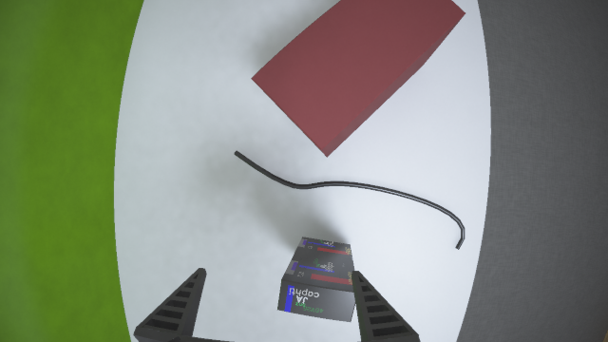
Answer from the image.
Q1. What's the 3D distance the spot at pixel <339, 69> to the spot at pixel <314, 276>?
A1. 14.6 cm

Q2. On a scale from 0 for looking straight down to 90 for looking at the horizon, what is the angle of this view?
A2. 7 deg

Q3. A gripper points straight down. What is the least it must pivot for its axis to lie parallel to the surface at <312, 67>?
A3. 90 deg

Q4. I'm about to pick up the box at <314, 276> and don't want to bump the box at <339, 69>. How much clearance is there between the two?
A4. 9.1 cm

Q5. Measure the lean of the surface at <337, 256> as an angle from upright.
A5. 0 deg

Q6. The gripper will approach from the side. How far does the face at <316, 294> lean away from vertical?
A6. 90 deg

